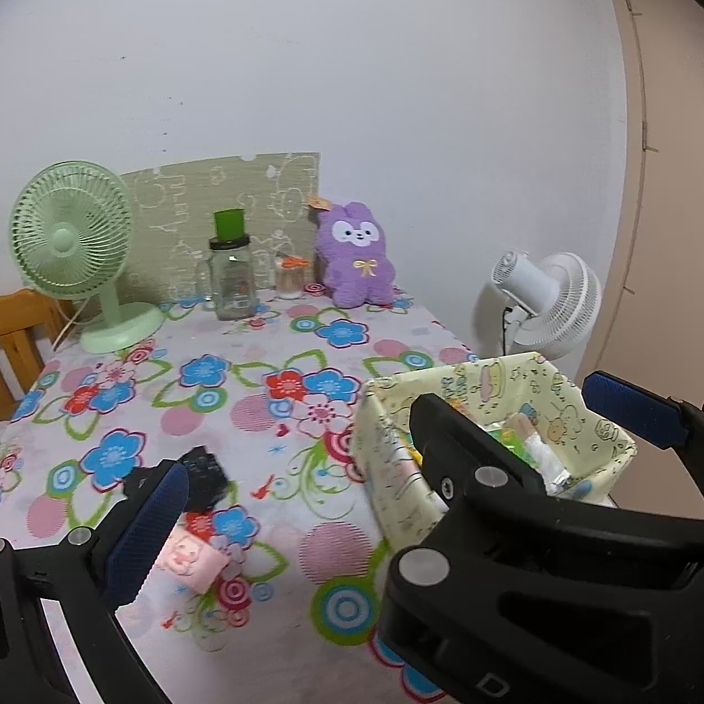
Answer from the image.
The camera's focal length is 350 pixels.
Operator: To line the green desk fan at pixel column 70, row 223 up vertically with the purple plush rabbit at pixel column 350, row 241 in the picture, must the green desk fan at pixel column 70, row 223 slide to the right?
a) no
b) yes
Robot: b)
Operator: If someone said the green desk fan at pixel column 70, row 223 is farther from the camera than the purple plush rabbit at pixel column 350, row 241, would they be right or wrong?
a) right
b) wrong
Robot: b)
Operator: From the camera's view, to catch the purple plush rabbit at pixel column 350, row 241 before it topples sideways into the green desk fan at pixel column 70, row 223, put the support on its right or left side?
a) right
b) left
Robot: b)
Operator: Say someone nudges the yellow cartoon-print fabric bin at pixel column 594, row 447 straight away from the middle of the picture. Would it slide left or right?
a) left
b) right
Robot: b)
